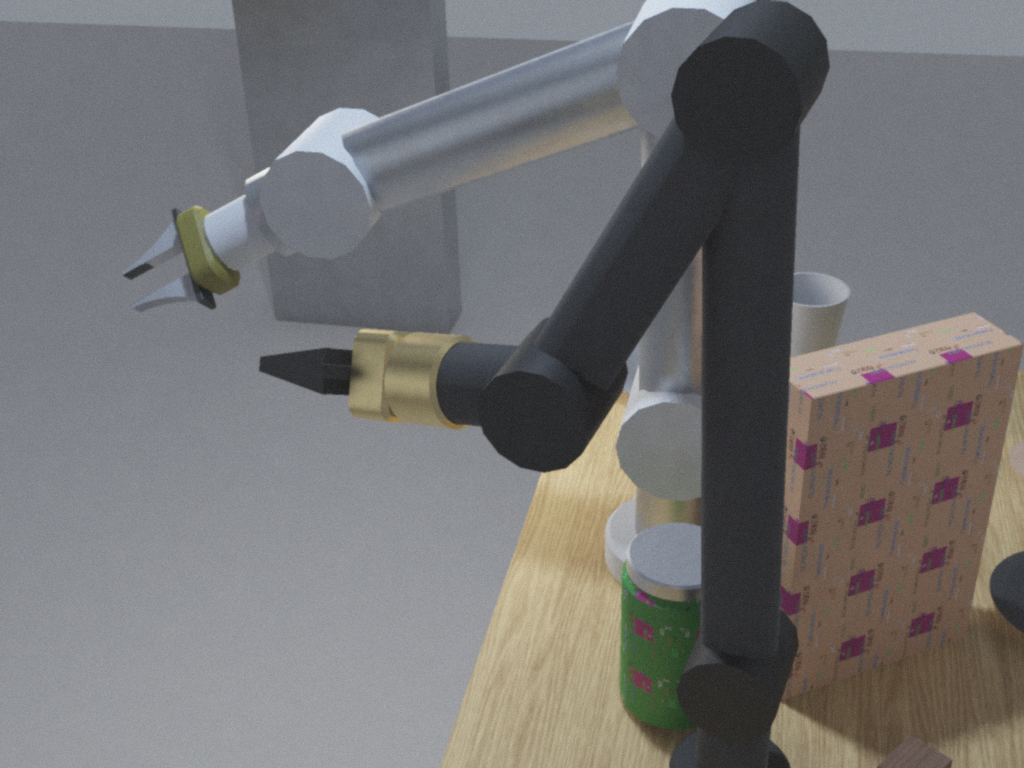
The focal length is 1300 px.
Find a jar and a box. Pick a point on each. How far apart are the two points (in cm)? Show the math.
Jar: at (659, 620), depth ≈ 96.0 cm
Box: at (890, 492), depth ≈ 97.5 cm
Gap across the image ≈ 19.9 cm
Depth gap = 97.5 - 96.0 = 1.5 cm
Total distance = sqrt(gap across the image^2 + depth gap^2) = sqrt(19.9^2 + 1.5^2) = 20.0 cm
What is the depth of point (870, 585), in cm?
101.8
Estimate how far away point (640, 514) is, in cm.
115.8
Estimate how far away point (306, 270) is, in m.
3.466
